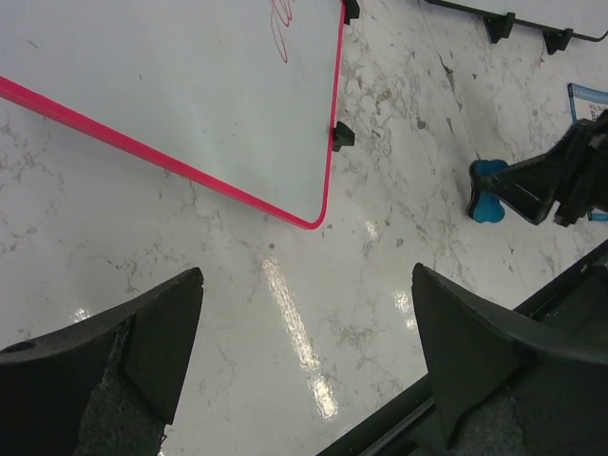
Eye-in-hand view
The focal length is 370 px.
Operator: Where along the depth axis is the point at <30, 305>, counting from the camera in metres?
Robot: Around 0.253 m.
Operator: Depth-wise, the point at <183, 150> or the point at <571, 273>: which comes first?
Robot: The closer one is the point at <183, 150>.
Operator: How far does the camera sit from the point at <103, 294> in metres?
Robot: Its depth is about 0.273 m.
